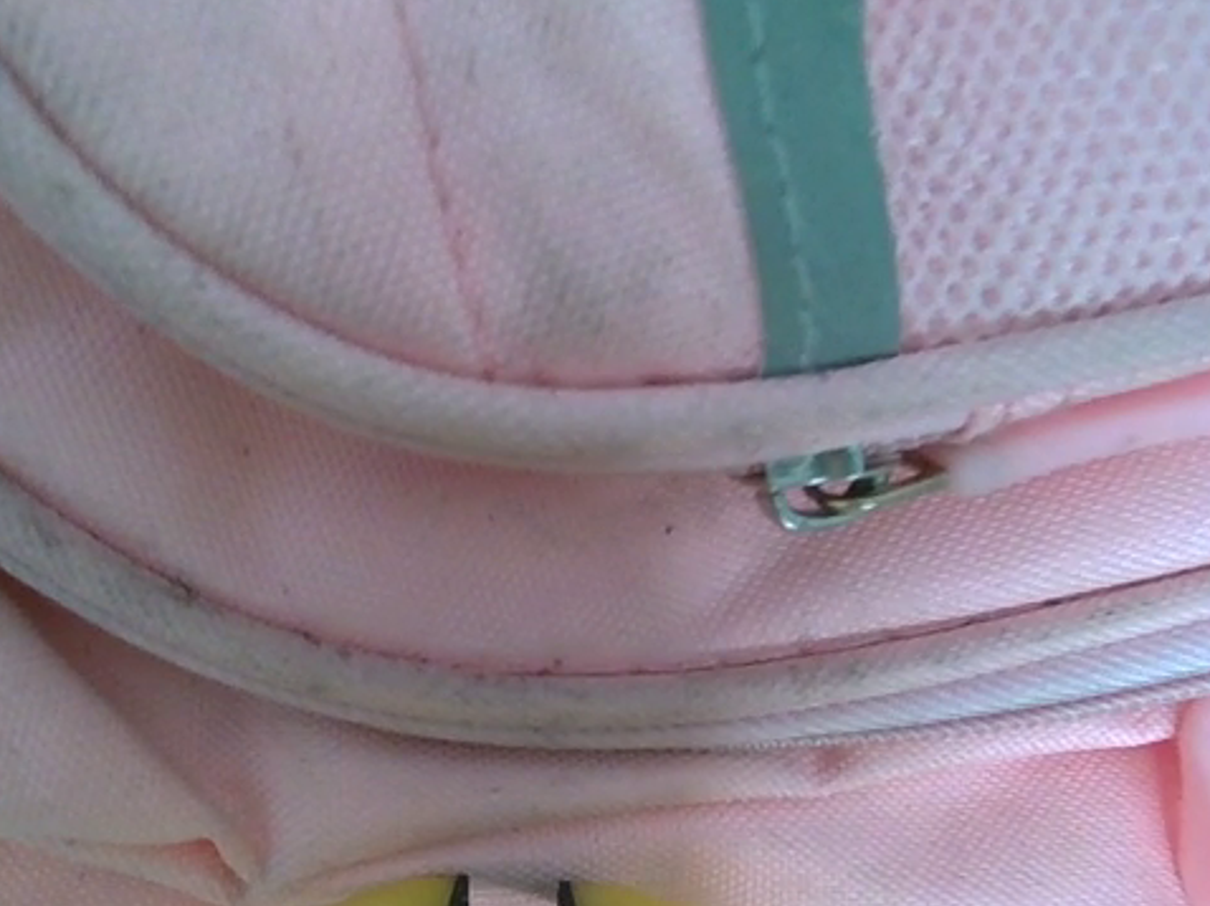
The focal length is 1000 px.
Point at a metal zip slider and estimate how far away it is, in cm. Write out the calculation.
Position in the image: (836, 487)
Opposite edges: (772, 501), (938, 466)
Apparent size = √((938 − 772)² + (501 − 466)²) = 170 px
True size ≈ 1.1 cm
Depth = focal length × true size ÷ apparent size = 1000 × 1.1 ÷ 170 = 6.5 cm
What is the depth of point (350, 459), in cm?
7.0
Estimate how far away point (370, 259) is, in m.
0.06
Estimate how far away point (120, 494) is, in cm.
7.0
